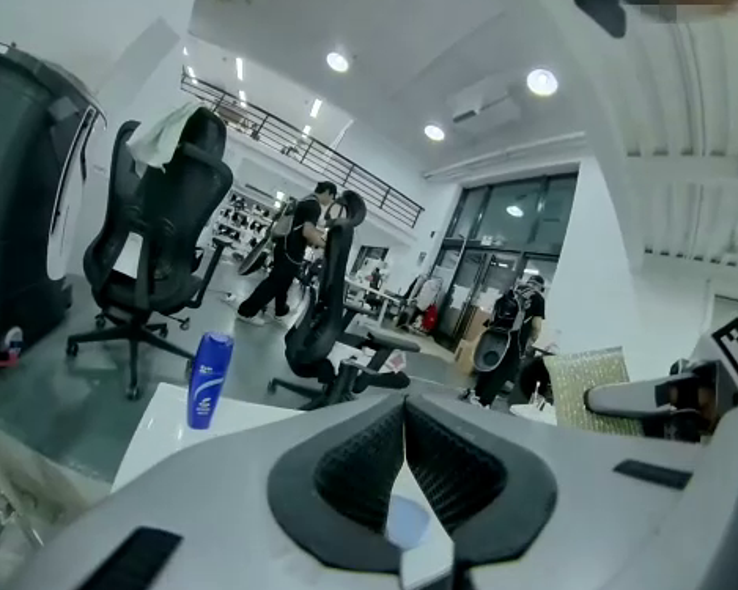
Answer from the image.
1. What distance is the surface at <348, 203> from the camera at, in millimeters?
1018 millimeters
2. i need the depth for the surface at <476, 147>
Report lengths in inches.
200.1 inches
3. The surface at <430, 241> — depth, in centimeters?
631.0 centimeters
